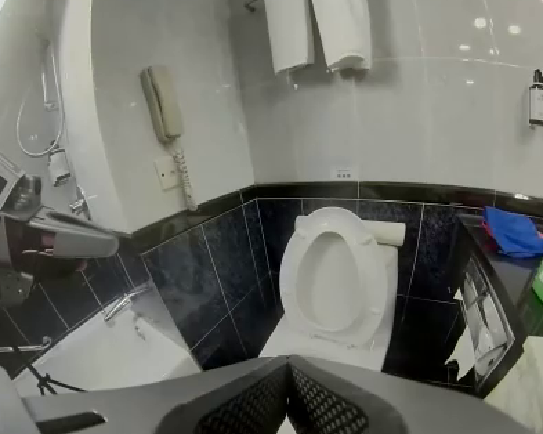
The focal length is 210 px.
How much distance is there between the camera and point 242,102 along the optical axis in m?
0.844

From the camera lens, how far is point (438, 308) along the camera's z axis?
68.0 cm

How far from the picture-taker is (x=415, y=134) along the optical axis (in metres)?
0.569

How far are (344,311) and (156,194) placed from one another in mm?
678

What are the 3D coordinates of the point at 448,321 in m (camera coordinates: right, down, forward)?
(0.791, 0.445, 0.666)

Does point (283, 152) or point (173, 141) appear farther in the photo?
point (283, 152)

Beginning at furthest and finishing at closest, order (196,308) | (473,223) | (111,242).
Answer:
(196,308), (473,223), (111,242)

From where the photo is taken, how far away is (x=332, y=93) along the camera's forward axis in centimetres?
66.0

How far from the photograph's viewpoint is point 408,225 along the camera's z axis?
66.8cm

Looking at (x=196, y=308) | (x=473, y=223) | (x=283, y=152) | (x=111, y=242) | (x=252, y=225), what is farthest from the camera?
(x=252, y=225)

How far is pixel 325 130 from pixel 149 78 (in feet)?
1.871

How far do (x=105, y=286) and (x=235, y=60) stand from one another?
1294 millimetres

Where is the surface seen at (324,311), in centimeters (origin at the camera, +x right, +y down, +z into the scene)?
(17.9, 32.3, 64.9)

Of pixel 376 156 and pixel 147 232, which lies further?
pixel 376 156

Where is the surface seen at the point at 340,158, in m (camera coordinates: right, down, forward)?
(0.246, -0.217, 0.725)

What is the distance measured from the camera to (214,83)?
2.360 ft

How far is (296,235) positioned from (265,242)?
0.407m

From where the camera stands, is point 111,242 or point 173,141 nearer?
point 111,242

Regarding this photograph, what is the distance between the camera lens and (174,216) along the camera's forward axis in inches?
24.68

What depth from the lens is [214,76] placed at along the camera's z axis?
2.353 ft

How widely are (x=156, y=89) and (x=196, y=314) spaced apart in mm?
724

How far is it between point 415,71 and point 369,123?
22.5cm

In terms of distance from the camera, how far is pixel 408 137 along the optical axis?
58.3 centimetres
